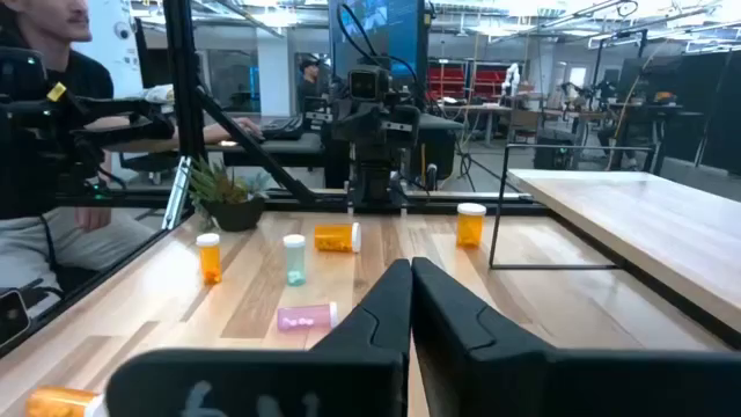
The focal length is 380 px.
How do I get my jaws over to the small pink bottle at pixel (313,316)? Need all three directions. (Unit: centimeters)
=> 8.3 cm to the left, 20.9 cm down and 26.2 cm forward from the fingertips.
